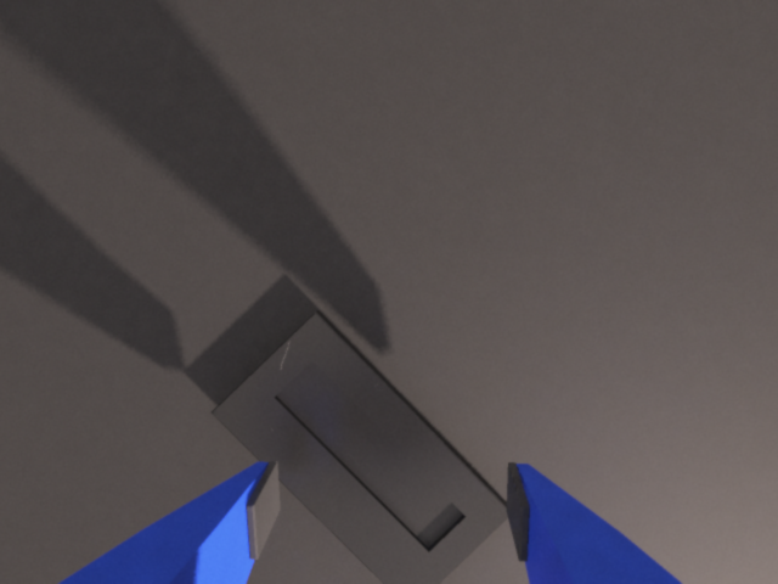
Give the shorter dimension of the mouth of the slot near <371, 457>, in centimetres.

1.9

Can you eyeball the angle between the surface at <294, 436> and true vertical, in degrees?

90

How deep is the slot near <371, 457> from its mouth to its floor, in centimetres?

0.3

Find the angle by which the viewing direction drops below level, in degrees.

87

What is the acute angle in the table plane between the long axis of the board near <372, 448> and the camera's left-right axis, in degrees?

46

